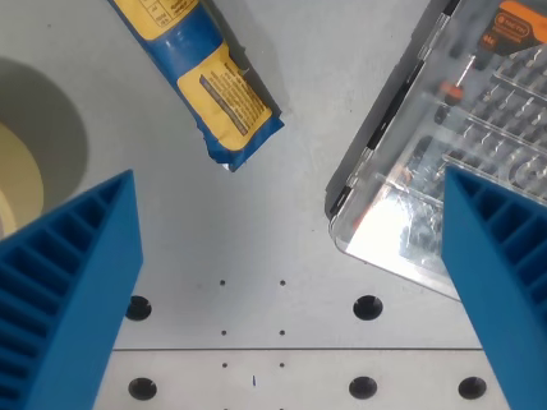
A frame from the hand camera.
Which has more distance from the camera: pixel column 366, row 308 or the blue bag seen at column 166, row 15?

pixel column 366, row 308

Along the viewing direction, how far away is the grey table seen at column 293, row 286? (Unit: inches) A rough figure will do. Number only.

18

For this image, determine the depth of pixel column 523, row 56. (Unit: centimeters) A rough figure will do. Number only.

38

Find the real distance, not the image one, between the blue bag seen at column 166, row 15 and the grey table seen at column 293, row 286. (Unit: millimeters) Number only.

182

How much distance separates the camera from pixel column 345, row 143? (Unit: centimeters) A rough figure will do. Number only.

42

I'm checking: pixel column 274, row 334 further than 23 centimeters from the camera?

Yes.

